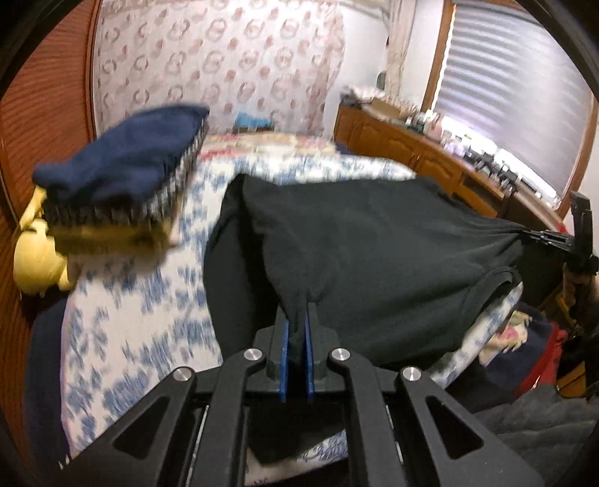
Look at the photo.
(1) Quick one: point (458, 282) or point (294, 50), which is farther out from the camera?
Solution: point (294, 50)
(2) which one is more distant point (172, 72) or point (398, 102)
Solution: point (398, 102)
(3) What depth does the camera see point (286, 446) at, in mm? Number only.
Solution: 100
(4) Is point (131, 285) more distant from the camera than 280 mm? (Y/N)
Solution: N
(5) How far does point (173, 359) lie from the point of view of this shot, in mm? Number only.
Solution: 147
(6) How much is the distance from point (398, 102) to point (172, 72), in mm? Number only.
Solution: 1955
